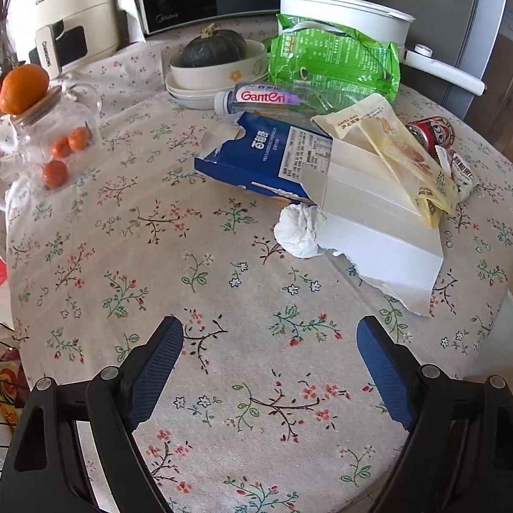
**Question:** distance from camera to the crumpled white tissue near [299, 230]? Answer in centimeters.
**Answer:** 20.0 centimeters.

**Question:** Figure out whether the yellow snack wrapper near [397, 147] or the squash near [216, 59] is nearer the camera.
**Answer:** The yellow snack wrapper.

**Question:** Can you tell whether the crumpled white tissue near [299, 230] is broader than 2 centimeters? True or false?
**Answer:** True.

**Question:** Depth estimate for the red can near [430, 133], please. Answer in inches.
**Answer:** 9.9 inches.

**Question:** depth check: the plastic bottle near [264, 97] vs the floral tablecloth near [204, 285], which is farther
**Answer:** The plastic bottle.

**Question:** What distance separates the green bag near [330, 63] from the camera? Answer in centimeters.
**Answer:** 27.6 centimeters.

